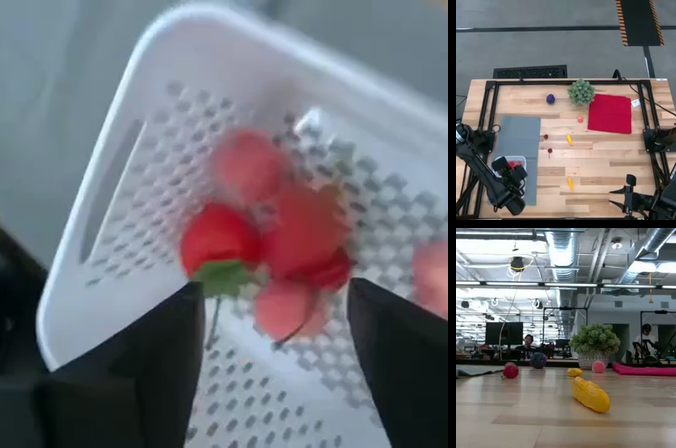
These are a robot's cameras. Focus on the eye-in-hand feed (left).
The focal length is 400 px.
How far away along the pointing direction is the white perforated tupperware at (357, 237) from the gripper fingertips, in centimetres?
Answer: 7.8 centimetres.
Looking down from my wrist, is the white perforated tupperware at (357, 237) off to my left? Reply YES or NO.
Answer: NO.
